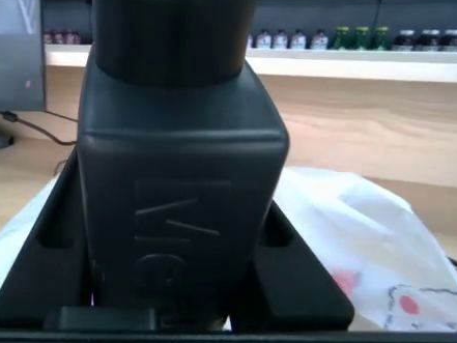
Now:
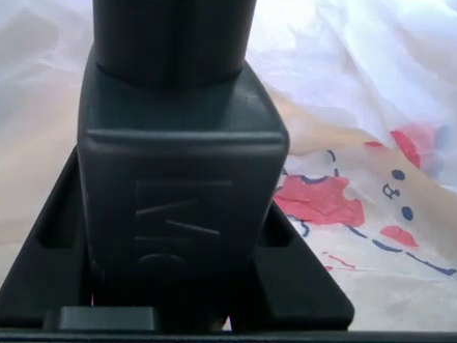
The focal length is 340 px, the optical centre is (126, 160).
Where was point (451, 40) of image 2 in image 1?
[347, 212]
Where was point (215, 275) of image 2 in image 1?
on the gripper
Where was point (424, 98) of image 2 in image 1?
[341, 247]
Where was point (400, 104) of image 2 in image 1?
[327, 249]
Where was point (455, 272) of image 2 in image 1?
out of view
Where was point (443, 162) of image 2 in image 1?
[359, 292]
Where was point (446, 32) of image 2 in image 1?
[343, 206]
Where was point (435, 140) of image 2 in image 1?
[353, 276]
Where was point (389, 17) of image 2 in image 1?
[309, 194]
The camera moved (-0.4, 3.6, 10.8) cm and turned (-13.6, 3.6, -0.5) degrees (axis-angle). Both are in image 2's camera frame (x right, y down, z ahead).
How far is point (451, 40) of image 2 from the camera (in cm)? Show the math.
Same point in image 1: (347, 212)
Lens distortion: small
Corrected for the turn = (347, 212) rotated by (13.6, -3.6, 0.5) degrees = (316, 132)
Parallax in x = 316 - 451 = -135 px
Pixels from centre = 316 - 126 = 190 px
Depth = (focal length · move right - pixels from centre · move ahead) / parallax = (340 · (-0.4) - 190 · 10.8) / (-135) = (-136 - 2052) / (-135) = -2188 / (-135) = 16.2 cm
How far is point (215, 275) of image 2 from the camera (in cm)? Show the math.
Same point in image 1: it moves with the camera, so can't triangulate
Depth ≈ 7.3 cm
